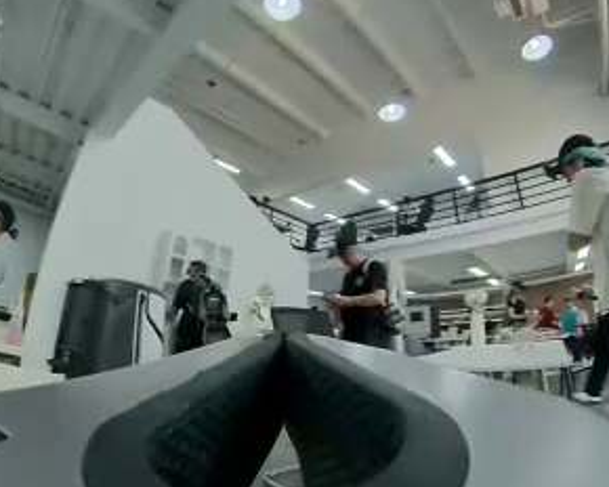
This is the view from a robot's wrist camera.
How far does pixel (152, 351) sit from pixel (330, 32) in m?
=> 5.92 m
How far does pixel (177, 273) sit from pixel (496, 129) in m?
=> 6.24 m
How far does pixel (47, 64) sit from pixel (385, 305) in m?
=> 3.32 m
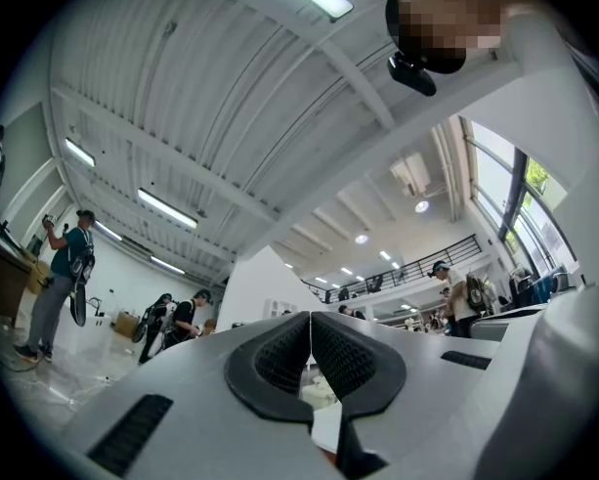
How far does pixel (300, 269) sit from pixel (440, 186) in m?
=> 8.78 m
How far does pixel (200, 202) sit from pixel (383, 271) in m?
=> 7.24 m
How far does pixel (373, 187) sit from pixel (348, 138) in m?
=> 4.70 m
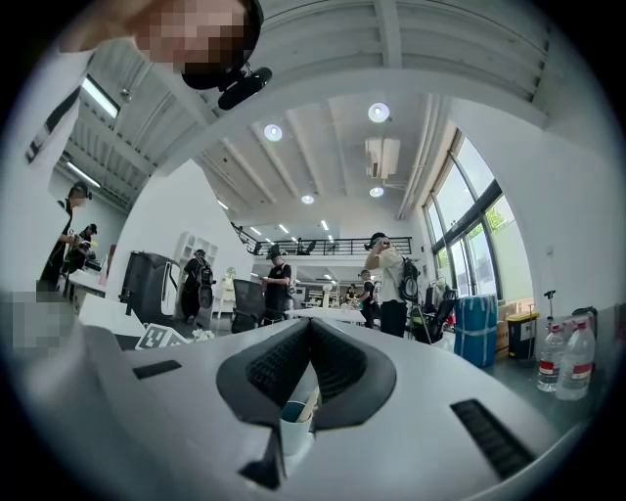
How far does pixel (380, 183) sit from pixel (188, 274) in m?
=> 7.11 m
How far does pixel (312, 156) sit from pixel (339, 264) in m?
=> 4.61 m
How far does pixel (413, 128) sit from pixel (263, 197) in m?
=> 7.26 m
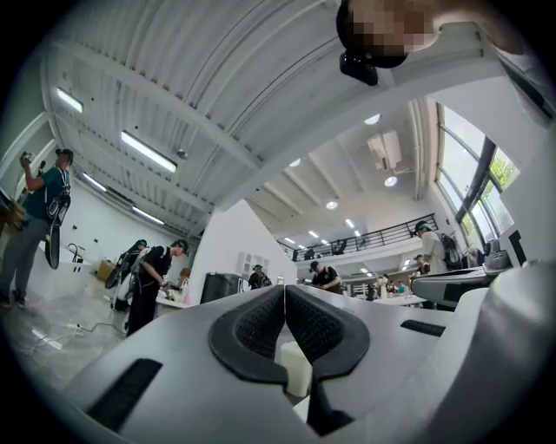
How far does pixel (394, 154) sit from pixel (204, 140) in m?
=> 5.78 m
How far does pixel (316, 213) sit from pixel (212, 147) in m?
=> 7.00 m
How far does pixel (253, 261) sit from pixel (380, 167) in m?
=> 5.64 m
